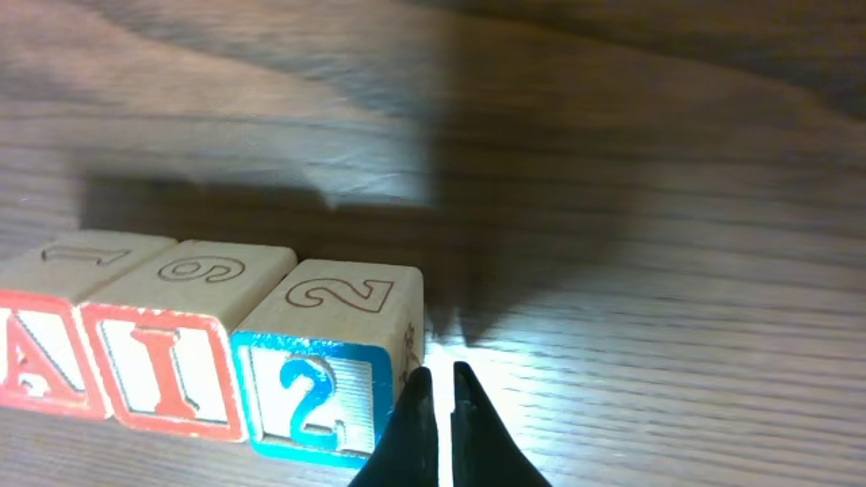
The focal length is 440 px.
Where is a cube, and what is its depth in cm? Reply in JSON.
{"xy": [160, 317], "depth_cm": 8.2}
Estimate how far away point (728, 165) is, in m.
0.081
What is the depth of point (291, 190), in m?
0.098
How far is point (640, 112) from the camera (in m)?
0.080
